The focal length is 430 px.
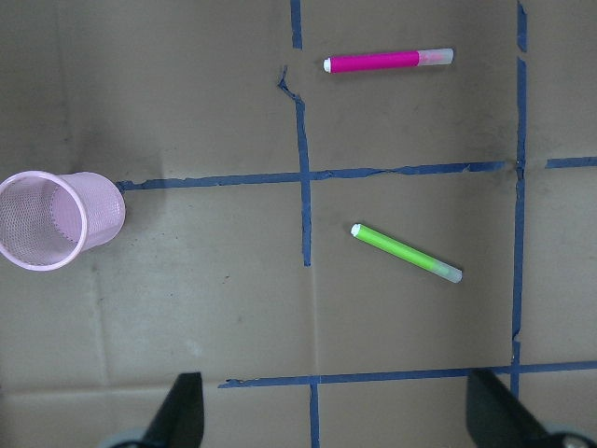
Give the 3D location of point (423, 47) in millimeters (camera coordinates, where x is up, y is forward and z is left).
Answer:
(185, 457, -126)

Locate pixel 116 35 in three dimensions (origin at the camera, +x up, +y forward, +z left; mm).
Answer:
(195, 453, 198)

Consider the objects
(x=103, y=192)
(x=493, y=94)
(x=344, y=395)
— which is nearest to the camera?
(x=103, y=192)

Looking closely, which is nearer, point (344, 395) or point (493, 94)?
point (493, 94)

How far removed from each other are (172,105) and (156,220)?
12.7 centimetres

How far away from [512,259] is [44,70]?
0.553 meters

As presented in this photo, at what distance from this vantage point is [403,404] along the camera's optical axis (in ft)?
1.685

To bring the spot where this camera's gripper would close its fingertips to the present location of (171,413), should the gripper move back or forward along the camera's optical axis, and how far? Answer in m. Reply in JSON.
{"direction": "back", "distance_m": 0.042}

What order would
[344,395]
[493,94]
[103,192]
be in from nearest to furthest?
[103,192] → [493,94] → [344,395]

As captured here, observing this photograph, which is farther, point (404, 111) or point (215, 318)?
point (215, 318)

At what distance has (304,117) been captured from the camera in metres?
0.467

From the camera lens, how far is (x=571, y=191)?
479 mm

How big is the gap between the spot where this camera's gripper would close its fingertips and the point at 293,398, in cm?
38.3

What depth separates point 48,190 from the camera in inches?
17.81

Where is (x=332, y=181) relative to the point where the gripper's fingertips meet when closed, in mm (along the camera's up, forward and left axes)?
(104, 316, -21)

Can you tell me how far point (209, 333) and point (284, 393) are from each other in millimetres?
114

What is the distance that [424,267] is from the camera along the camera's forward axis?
482 mm

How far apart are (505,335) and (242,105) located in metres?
0.397

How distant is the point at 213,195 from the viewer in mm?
477

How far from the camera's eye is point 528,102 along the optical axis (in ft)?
1.526

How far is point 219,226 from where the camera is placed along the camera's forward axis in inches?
18.97

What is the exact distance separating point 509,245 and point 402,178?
144mm

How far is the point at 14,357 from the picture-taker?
0.502 meters

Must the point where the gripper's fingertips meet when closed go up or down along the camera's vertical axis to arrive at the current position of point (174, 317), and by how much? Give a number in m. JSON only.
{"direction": "down", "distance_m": 0.051}

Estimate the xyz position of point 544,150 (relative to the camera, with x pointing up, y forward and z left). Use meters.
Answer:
(0.077, 0.472, -0.264)

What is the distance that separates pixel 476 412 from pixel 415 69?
0.397 metres

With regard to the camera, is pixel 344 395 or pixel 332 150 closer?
pixel 332 150
